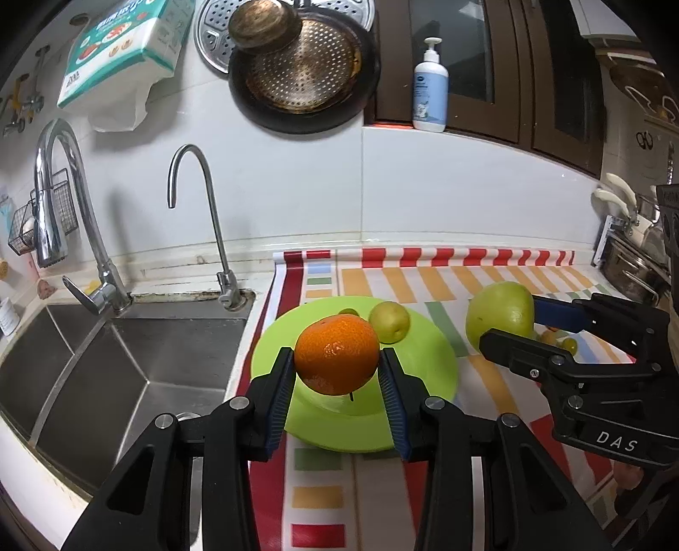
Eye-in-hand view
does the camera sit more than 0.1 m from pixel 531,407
yes

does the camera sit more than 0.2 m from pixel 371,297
yes

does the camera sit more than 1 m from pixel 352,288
no

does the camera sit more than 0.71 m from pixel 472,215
no

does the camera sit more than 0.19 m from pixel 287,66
yes

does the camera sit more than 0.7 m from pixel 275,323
no

